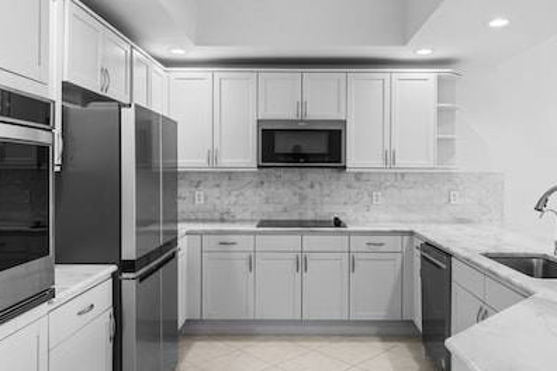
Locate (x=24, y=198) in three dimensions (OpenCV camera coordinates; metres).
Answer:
(-0.83, 0.04, 1.48)

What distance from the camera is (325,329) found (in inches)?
150

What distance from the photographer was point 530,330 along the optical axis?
4.00ft

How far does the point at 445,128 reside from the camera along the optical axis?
429 cm

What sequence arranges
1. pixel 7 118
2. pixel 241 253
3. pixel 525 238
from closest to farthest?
1. pixel 7 118
2. pixel 525 238
3. pixel 241 253

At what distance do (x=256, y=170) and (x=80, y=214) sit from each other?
2246mm

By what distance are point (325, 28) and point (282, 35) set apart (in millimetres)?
375

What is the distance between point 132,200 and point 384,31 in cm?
251

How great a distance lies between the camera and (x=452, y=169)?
401cm

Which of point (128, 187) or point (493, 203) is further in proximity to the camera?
point (493, 203)

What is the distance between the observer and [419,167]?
13.0 ft

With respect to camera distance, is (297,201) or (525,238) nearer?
(525,238)

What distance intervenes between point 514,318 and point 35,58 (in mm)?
1813

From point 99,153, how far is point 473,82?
11.9 feet

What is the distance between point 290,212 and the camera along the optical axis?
4346 millimetres

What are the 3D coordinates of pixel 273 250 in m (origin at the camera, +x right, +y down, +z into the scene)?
(-0.03, 0.55, 3.75)

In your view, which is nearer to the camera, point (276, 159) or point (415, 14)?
point (415, 14)

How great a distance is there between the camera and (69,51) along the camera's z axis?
2.20 metres

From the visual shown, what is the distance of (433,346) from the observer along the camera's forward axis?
10.1 ft

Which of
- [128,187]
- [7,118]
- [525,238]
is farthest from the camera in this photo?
[525,238]

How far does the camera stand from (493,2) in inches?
99.5

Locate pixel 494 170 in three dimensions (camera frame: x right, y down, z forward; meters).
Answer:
(2.18, -0.15, 4.27)

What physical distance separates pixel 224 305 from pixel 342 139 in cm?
178
